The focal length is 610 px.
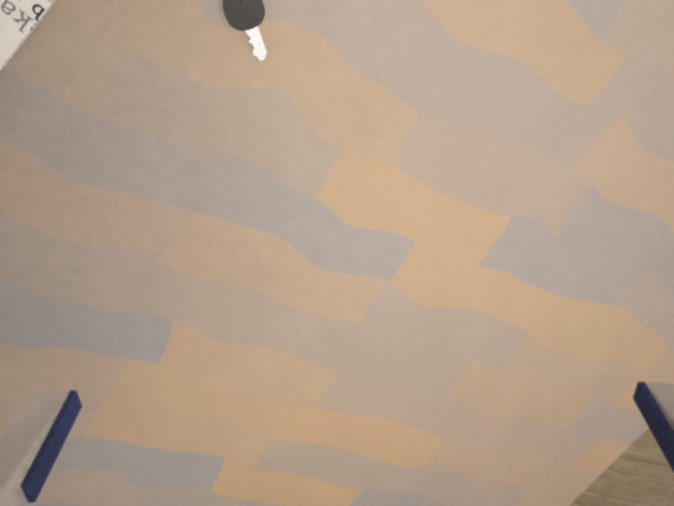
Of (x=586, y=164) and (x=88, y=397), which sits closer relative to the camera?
(x=586, y=164)

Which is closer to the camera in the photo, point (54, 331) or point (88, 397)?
point (54, 331)

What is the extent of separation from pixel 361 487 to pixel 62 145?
42.0 cm

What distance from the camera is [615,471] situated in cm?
213.6

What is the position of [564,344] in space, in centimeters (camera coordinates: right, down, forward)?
(20.2, 8.1, 53.8)

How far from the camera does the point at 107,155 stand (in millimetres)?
368

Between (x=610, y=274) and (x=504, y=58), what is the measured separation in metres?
0.220

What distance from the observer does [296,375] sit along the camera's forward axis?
0.497 metres

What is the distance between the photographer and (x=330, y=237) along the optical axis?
0.431 metres

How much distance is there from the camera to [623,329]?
1.779ft

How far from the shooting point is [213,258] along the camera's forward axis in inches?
16.60

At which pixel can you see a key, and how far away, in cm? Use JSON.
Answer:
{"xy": [247, 21], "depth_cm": 33.9}

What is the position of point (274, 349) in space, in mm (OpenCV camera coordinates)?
(-49, 75, 477)

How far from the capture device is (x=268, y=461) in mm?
549

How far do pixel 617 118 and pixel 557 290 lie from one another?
0.485 feet

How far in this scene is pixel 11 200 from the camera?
37.2 centimetres

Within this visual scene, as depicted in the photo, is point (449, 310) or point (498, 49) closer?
point (498, 49)

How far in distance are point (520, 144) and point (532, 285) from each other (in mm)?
129
